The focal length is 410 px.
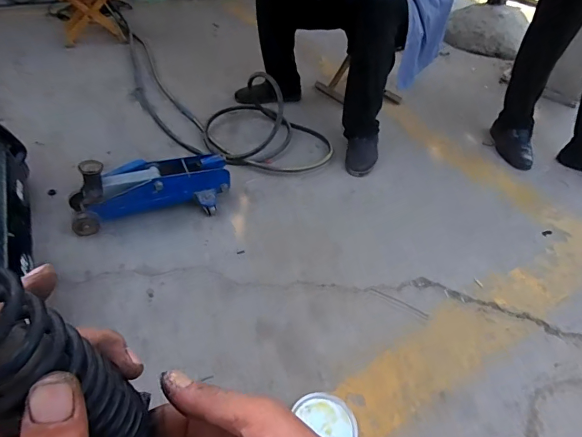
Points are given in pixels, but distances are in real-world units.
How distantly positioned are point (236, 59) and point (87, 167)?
1.255 metres

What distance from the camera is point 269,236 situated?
3.605 ft

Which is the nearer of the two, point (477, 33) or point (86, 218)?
point (86, 218)

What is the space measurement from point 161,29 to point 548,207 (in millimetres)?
1882

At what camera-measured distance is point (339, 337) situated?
0.889m

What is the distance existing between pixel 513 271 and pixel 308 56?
1350 millimetres

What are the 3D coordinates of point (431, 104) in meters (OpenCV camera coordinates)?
(0.630, -0.510, 1.817)

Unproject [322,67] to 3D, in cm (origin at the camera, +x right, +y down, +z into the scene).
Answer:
(15.0, -71.5, 191.8)

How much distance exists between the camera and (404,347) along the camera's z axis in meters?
0.881

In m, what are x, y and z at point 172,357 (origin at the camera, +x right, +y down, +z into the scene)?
(-0.233, 0.274, 0.799)

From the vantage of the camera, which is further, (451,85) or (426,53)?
(451,85)

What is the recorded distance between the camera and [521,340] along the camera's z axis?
2.983ft

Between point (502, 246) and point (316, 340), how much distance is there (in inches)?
24.79

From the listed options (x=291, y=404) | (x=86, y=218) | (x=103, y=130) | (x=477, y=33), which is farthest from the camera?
(x=477, y=33)

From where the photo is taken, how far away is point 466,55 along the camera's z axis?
220.8 cm

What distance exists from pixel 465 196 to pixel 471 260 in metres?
0.287

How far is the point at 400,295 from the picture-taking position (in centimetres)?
98.1

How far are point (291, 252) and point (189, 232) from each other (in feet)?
0.906

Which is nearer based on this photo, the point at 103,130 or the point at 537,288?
the point at 537,288

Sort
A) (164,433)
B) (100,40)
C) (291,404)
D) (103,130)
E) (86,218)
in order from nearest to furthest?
1. (164,433)
2. (291,404)
3. (86,218)
4. (103,130)
5. (100,40)

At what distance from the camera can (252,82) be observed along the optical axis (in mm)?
1429

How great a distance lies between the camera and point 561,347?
2.983 feet

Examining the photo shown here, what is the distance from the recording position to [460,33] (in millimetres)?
2290
